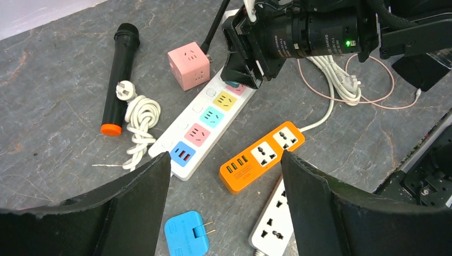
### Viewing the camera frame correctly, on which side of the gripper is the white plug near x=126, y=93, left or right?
left

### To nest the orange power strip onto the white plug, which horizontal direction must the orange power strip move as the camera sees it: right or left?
left

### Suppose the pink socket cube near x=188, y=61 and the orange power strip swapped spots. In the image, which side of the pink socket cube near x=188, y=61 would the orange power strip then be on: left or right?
left

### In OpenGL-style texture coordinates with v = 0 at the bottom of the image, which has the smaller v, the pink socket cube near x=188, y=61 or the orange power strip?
the orange power strip

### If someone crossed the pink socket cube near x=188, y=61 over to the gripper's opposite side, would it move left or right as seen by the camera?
right

